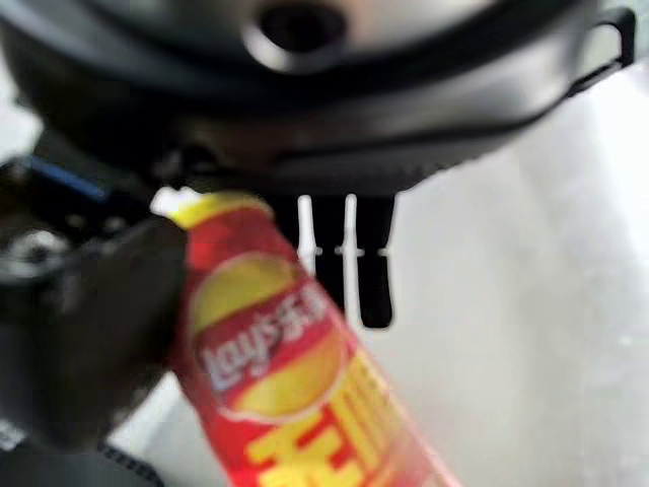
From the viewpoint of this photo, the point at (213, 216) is 8.4 cm away.
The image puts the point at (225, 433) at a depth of 7.3 cm.
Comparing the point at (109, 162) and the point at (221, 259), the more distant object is the point at (221, 259).
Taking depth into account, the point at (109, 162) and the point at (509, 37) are 7.1 cm apart.
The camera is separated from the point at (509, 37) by 4.5 cm.
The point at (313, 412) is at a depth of 7.5 cm.
